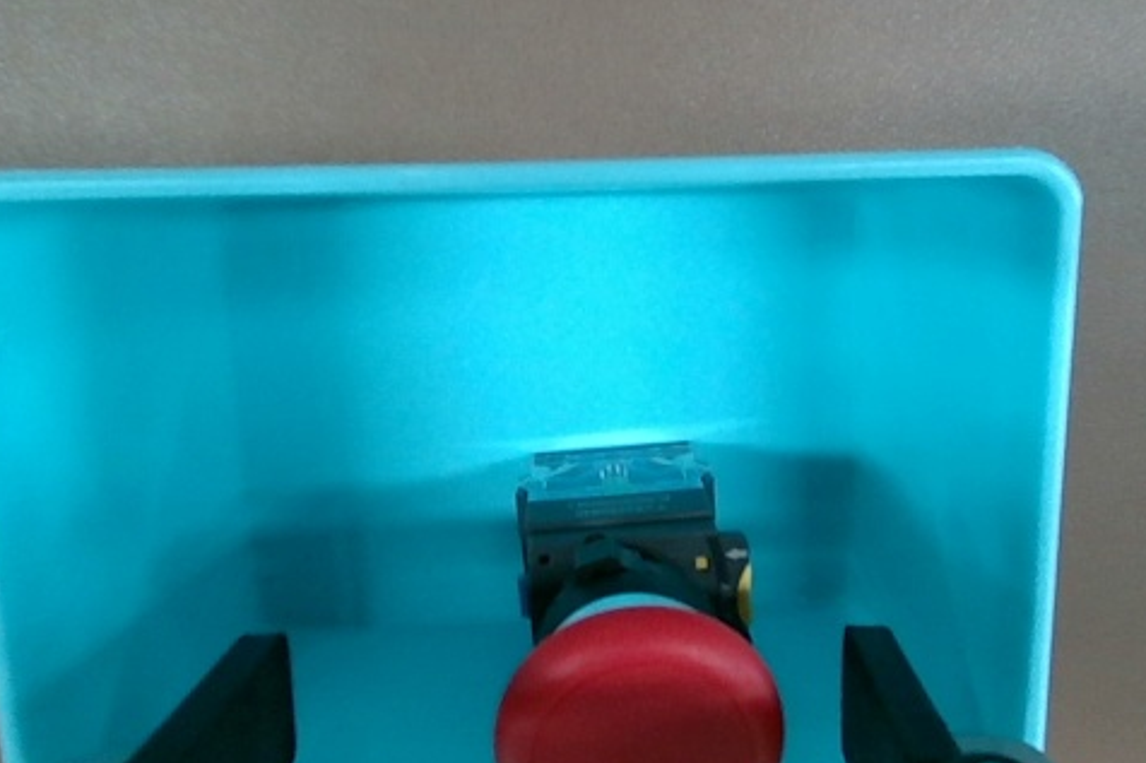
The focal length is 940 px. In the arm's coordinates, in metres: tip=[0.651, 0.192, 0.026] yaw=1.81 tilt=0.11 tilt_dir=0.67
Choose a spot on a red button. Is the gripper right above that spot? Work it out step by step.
Red button: at (641, 735)
Where the gripper would land: (572, 651)
Error right in the image ≈ 0.011 m
Error up in the image ≈ 0.015 m (measured in the arm's xy plane; from this camera angle, the point appears below the landing spot)
Image right, in the arm's axes = (cos(yaw), sin(yaw)) = (cos(1.81), sin(1.81)) = (-0.237, 0.972)
Image up, in the arm's axes = (-sin(yaw), cos(yaw)) = (-0.972, -0.237)
Move = error right × image right + error up × image up = 0.011 × (-0.237, 0.972) + 0.015 × (-0.972, -0.237) = (-0.017, 0.007) m
Goal = tip + move = (0.651, 0.192) + (-0.017, 0.007) = (0.634, 0.199) m
Distance to move = √((-0.017)² + 0.007²) = 0.018 m
Lined up (within 0.02 m)? 0.018 < 0.02, so yes
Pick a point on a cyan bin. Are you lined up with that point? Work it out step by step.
Cyan bin: at (193, 364)
Where the gripper would land: (572, 651)
Error right in the image ≈ -0.069 m
Error up in the image ≈ 0.049 m
Image right, in the arm's axes = (cos(yaw), sin(yaw)) = (cos(1.81), sin(1.81)) = (-0.237, 0.972)
Image up, in the arm's axes = (-sin(yaw), cos(yaw)) = (-0.972, -0.237)
Move = error right × image right + error up × image up = -0.069 × (-0.237, 0.972) + 0.049 × (-0.972, -0.237) = (-0.031, -0.079) m
Goal = tip + move = (0.651, 0.192) + (-0.031, -0.079) = (0.620, 0.113) m
Distance to move = √((-0.031)² + (-0.079)²) = 0.085 m
Lined up (within 0.02 m)? 0.085 ≥ 0.02, so no
